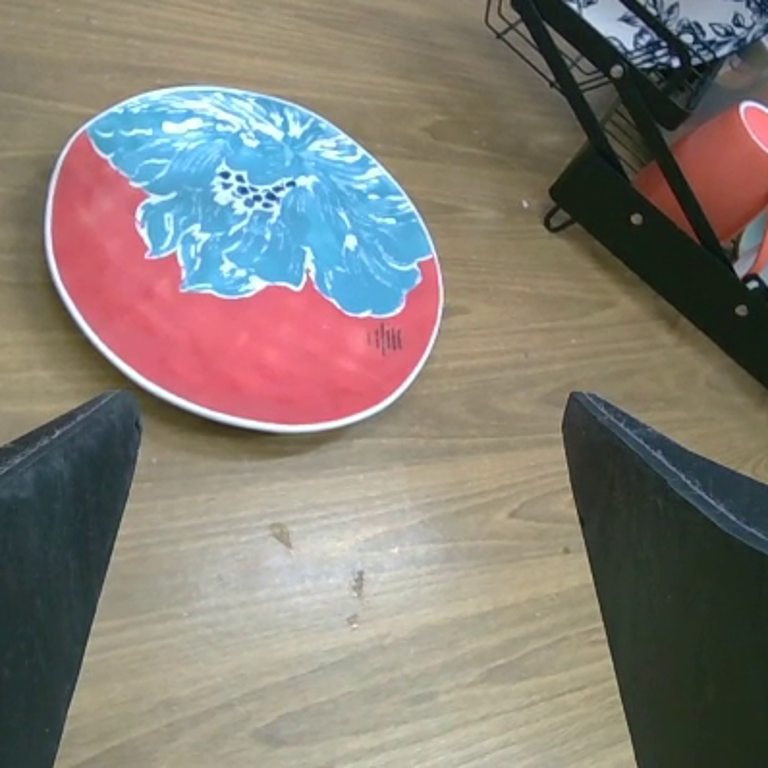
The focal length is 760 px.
Q: How wide must the gripper open to fit around the patterned plate at 236,255?
A: 21.1 centimetres.
Q: Of the two, the orange mug at 738,161 and the patterned plate at 236,255, which one is farther back?
A: The orange mug.
Q: How distant is the orange mug at 738,161 from the patterned plate at 236,255?
A: 33.4 centimetres.
